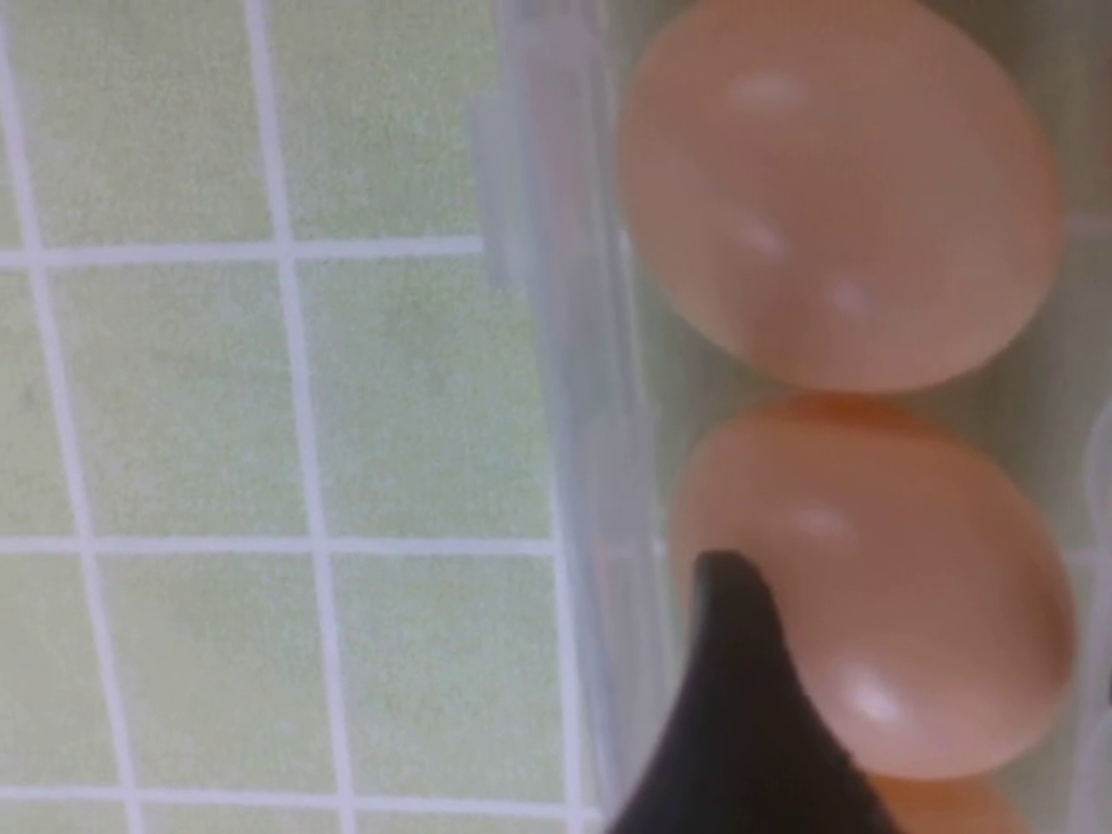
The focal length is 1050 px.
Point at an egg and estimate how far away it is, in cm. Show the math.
Position in the image: (886, 591)
Opposite edges: (730, 421), (1045, 730)
Apparent size = sqrt((1045 - 730)^2 + (730 - 421)^2) = 441 px
Actual size: about 5.3 cm
Depth = focal length * actual size / apparent size = 1050 * 5.3 / 441 = 12.6 cm
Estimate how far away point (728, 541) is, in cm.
13.1
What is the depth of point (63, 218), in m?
0.166
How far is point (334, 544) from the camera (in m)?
0.175
